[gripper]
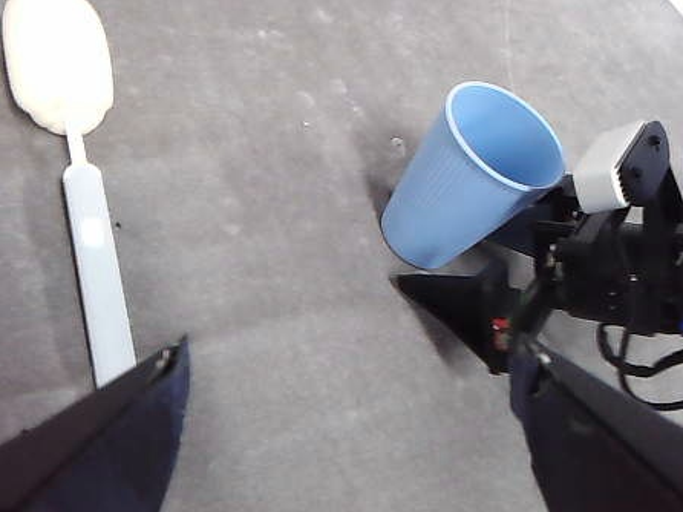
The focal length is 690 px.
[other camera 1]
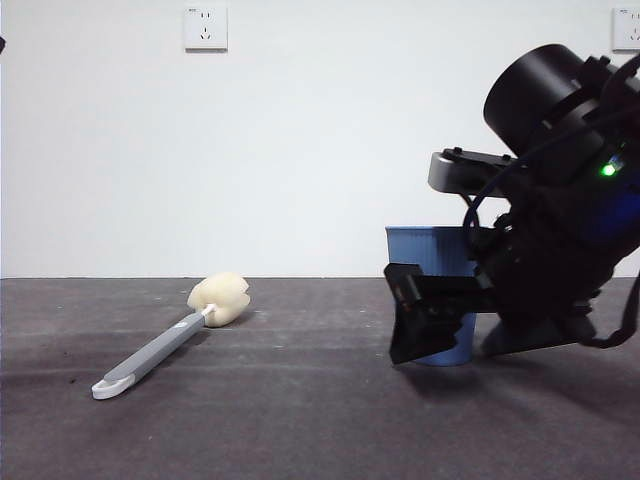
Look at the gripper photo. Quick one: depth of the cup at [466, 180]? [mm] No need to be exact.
386
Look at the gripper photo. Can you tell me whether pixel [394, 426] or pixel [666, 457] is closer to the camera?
pixel [666, 457]
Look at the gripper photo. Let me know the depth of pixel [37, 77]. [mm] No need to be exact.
369
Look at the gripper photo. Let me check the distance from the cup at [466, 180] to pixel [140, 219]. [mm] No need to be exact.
184
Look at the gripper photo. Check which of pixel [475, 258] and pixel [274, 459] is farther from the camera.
pixel [475, 258]
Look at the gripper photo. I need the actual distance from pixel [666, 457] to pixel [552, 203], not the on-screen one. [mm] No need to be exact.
329
